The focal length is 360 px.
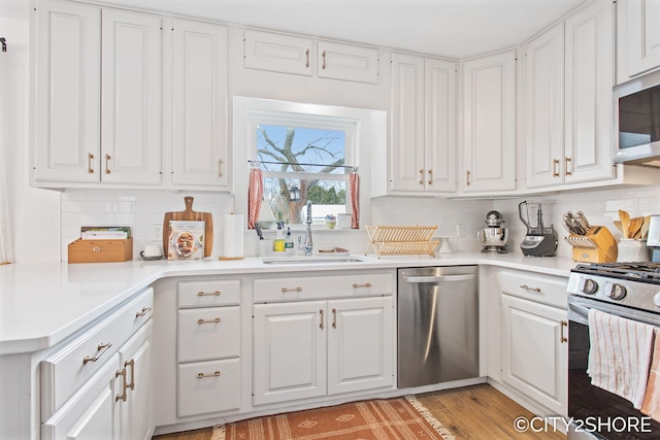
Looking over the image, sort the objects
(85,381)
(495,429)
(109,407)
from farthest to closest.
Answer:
(495,429) > (109,407) > (85,381)

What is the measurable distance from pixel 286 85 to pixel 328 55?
1.23 ft

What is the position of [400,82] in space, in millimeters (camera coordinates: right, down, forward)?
(513, -997, 2584)

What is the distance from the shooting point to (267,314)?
6.57 ft

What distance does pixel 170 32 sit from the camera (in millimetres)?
2150

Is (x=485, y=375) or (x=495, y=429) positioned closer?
(x=495, y=429)

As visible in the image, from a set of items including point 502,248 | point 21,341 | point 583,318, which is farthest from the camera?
point 502,248

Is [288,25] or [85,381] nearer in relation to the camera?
[85,381]

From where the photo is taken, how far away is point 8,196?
84.7 inches

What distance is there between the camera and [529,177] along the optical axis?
2.45 m

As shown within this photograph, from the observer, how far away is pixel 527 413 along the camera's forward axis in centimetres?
208

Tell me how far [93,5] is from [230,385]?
7.49 feet

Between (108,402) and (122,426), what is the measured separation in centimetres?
19

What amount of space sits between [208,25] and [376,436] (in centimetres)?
257

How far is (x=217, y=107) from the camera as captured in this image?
2217mm

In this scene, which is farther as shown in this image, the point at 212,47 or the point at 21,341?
the point at 212,47

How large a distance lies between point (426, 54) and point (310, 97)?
972 mm

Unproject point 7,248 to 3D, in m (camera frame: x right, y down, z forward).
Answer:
(-1.93, 0.17, 2.12)

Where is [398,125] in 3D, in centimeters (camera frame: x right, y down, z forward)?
(50, -69, 258)

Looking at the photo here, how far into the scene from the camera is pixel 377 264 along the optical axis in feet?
7.11

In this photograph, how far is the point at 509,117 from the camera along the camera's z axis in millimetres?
2545

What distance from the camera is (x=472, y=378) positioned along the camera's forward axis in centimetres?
237

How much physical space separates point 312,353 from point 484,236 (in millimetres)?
1667
